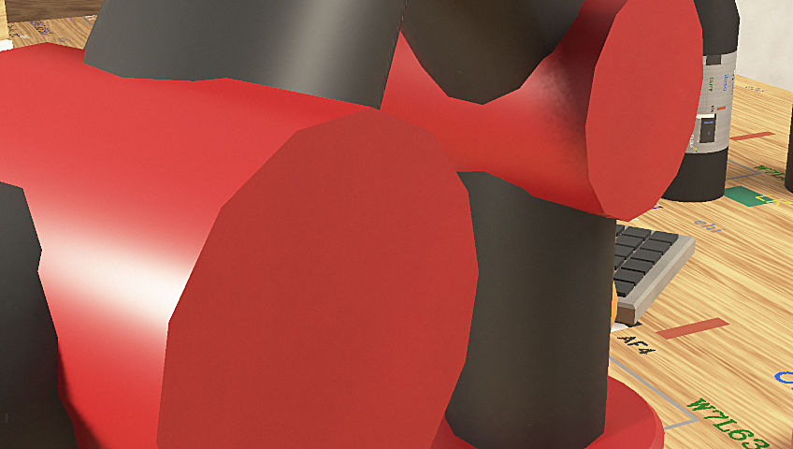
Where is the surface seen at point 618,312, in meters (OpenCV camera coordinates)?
(0.134, 0.053, 0.720)

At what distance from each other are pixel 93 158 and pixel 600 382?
338mm

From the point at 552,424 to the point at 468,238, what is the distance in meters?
0.26

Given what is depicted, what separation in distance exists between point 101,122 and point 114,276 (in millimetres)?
41

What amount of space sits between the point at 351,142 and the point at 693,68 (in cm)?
29.6

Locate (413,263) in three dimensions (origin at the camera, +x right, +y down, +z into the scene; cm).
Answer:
(0.4, 0.8, 25.6)

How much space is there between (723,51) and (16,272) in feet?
2.45

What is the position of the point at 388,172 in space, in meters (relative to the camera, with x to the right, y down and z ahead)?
(-0.002, -0.010, 0.242)

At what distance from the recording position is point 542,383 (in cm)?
50.5

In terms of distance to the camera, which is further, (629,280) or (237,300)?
(629,280)

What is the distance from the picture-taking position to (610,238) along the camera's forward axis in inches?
19.69

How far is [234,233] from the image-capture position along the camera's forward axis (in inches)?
8.29

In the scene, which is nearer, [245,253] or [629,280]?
[245,253]

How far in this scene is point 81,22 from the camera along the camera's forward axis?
1.63 m

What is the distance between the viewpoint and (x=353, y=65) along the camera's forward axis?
27.9 centimetres

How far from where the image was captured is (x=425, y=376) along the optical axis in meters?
0.27

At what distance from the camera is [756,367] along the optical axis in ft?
2.19

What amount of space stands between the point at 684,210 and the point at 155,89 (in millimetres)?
714

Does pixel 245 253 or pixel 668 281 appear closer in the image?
pixel 245 253

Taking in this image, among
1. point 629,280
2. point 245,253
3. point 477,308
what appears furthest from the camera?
point 629,280

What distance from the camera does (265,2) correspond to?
26.9 centimetres

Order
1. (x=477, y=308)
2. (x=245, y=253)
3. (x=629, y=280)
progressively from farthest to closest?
(x=629, y=280) → (x=477, y=308) → (x=245, y=253)

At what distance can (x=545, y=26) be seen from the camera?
0.43 meters
